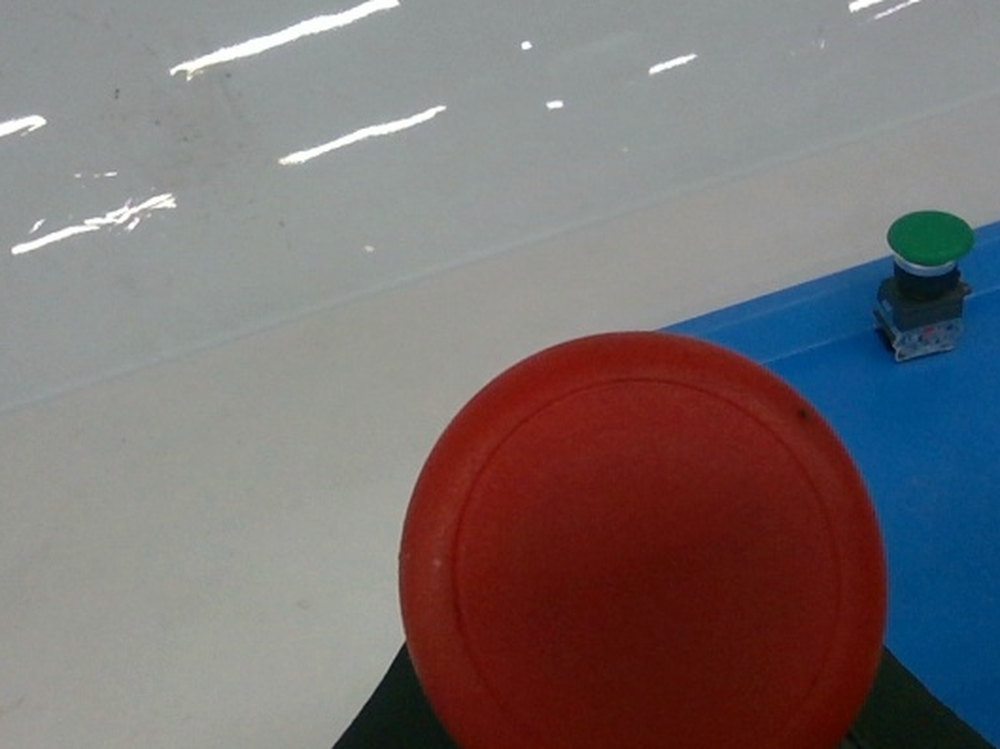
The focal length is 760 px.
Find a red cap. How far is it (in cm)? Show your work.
Pixel: (643, 553)
Opposite edges: (401, 563), (883, 563)
Span in pixels = 883 - 401 = 482 px
True span ≈ 3.9 cm
Distance from the camera = focal length * true span / span in pixels = 760 * 3.9 / 482 = 6.1 cm
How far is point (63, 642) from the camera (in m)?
0.42
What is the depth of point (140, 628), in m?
0.41
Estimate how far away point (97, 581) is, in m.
0.44
